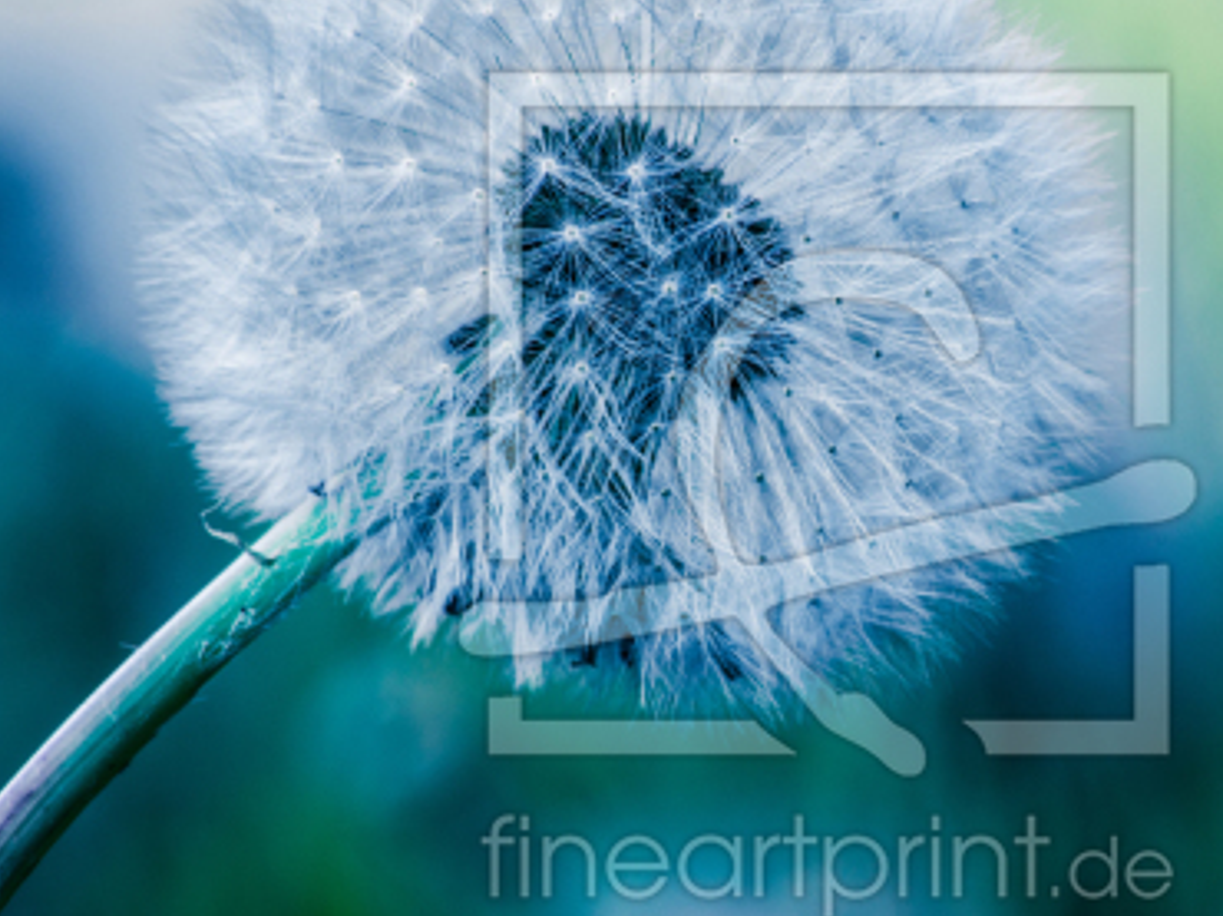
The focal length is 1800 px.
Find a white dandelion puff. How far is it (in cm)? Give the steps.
Pixel: (632, 246)
Opposite edges: (183, 94), (1108, 411)
Span in pixels = √((1108 − 183)² + (411 − 94)²) = 978 px
Physical span ≈ 4.6 cm
Depth = focal length × physical span / span in pixels = 1800 × 4.6 / 978 = 8.5 cm
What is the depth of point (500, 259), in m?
0.082
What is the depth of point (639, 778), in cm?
9.5
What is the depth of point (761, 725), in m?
0.094
